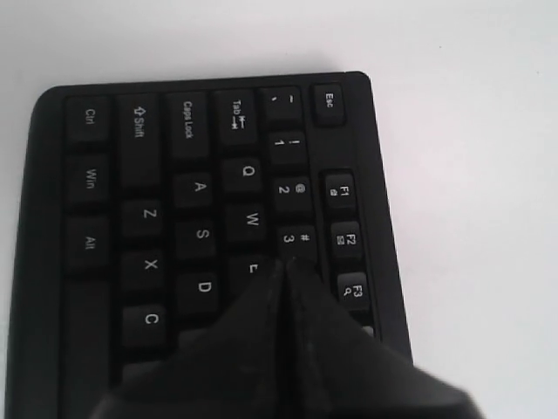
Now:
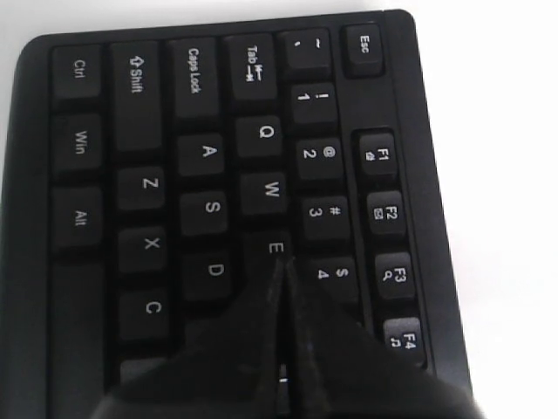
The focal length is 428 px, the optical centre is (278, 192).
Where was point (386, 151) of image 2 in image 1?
[347, 188]
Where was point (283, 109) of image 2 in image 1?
[262, 152]
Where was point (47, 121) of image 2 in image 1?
[61, 160]
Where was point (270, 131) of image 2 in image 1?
[251, 170]
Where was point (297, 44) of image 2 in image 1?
[274, 99]
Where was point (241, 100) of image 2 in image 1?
[228, 145]
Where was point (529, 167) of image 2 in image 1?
[465, 201]
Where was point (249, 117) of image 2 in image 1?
[234, 159]
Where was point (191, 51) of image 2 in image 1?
[186, 103]
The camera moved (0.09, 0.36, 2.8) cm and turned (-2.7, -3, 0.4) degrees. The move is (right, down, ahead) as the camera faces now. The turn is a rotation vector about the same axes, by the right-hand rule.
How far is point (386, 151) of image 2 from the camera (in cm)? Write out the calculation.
In image 1: (347, 188)
Lens distortion: small
Without the rotation = (347, 188) rotated by (2.7, 3, -0.4) degrees = (370, 167)
Shift in x = 370 − 386 = -16 px
Pixels from centre = 370 − 278 = 92 px
Depth = (focal length × move right − pixels from centre × move ahead) ÷ shift = (428 × 0.09 − 92 × 2.8) ÷ (-16) = (38.52 − 257.6) ÷ (-16) = -219.08 ÷ (-16) = 13.7 cm
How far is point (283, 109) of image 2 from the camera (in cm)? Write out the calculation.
In image 1: (262, 152)
Lens distortion: small
Without the rotation = (262, 152) rotated by (2.7, 3, -0.4) degrees = (284, 132)
Shift in y = 132 − 109 = 23 px
Pixels from centre = 132 − 192 = -60 px
Depth = (focal length × move down − pixels from centre × move ahead) ÷ shift = (428 × 0.36 − (-60) × 2.8) ÷ 23 = (154.08 − (-168)) ÷ 23 = 322.08 ÷ 23 = 14.0 cm
